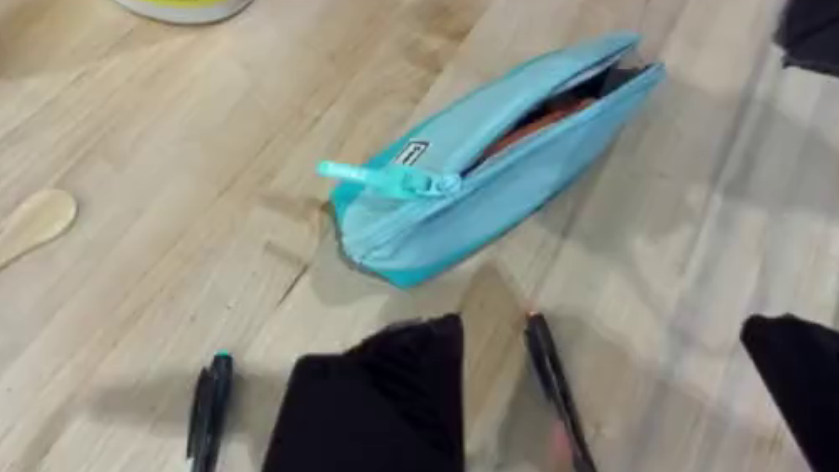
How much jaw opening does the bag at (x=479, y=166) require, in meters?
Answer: 0.084 meters
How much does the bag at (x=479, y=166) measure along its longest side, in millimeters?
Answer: 222 millimeters
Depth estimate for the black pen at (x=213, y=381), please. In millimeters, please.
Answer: 327 millimeters
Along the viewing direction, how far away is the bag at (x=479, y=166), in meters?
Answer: 0.316 meters
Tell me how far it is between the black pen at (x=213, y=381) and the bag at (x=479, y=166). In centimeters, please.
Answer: 18.2 centimeters
